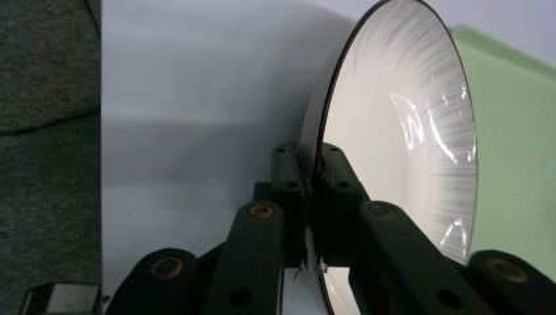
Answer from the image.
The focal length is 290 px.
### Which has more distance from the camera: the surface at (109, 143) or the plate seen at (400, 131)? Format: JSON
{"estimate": "plate seen at (400, 131)"}

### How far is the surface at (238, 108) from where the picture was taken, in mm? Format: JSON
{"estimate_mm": 144}

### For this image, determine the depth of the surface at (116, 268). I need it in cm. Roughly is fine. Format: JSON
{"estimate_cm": 11}

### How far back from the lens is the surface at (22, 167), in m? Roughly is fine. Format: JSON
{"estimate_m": 0.62}

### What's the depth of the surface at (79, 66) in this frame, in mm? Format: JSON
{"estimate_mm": 691}

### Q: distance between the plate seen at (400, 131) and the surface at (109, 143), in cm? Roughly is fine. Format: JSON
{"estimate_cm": 17}

